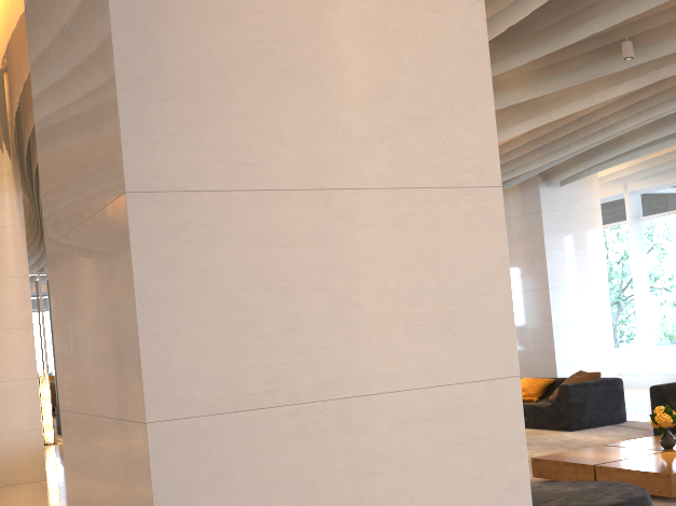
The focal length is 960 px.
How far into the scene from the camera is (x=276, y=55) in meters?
2.85

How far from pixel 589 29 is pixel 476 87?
4.49 meters

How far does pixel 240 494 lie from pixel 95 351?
28.9 inches

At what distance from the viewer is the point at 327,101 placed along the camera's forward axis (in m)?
2.91

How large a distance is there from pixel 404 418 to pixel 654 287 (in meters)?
14.9

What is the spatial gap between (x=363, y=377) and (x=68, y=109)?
1.32 metres

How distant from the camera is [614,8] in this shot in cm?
696

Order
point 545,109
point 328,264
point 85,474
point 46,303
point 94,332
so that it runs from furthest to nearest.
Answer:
point 46,303
point 545,109
point 85,474
point 94,332
point 328,264

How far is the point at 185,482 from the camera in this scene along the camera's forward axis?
257 cm

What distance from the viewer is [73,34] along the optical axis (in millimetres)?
3042

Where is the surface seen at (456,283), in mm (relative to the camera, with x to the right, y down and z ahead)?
(377, 99, 3037)

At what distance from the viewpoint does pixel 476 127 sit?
314cm

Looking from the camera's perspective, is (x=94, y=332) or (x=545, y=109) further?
(x=545, y=109)

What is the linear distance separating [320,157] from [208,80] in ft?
1.30

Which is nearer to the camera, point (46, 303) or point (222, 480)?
point (222, 480)

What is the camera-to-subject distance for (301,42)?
2.89m

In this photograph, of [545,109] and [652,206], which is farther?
[652,206]

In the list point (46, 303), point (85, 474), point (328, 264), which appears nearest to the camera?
point (328, 264)

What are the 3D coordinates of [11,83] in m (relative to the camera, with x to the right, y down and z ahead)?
(-3.20, -1.66, 9.55)

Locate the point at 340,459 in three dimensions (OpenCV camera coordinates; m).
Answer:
(0.01, 0.61, 2.79)

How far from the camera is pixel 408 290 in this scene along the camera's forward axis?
2955 millimetres

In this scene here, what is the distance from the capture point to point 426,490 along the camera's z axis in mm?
2903

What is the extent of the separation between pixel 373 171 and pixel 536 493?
340cm
